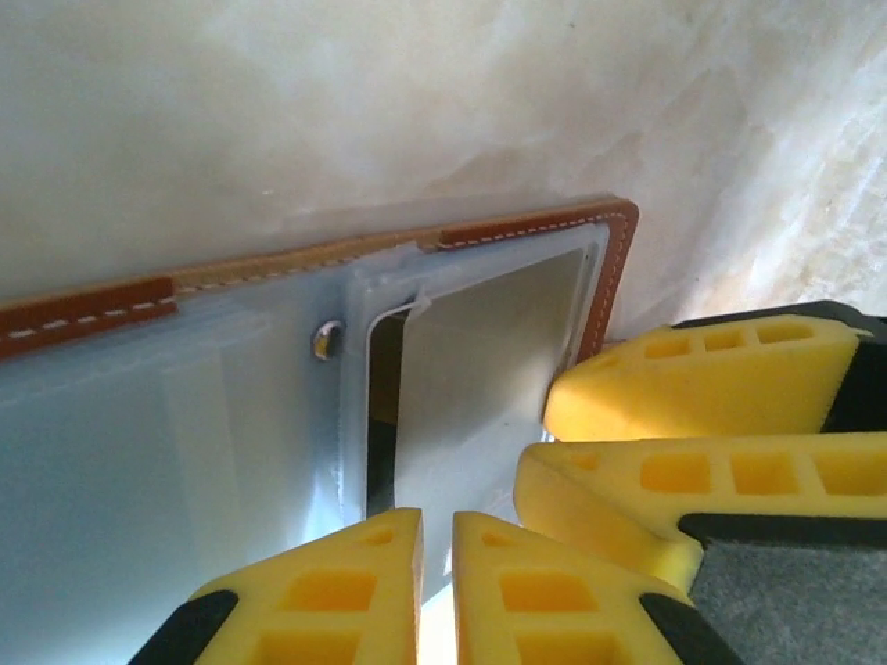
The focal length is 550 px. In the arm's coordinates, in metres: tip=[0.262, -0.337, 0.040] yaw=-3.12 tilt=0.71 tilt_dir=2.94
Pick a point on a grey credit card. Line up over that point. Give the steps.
Grey credit card: at (485, 360)
Going straight down, the gripper lands at: (386, 482)
Offset right in the image ≈ 0.026 m
Offset up in the image ≈ 0.015 m
Image right, in the arm's axes = (cos(yaw), sin(yaw)) = (cos(-3.12), sin(-3.12)) = (-1.000, -0.022)
Image up, in the arm's axes = (-sin(yaw), cos(yaw)) = (0.022, -1.000)
Move = offset right × image right + offset up × image up = 0.026 × (-1.000, -0.022) + 0.015 × (0.022, -1.000) = (-0.026, -0.016) m
Target = tip + move = (0.262, -0.337) + (-0.026, -0.016) = (0.236, -0.353) m
Distance to move = √((-0.026)² + (-0.016)²) = 0.031 m
Lined up before moving (within 0.02 m)? 0.031 ≥ 0.02, so no
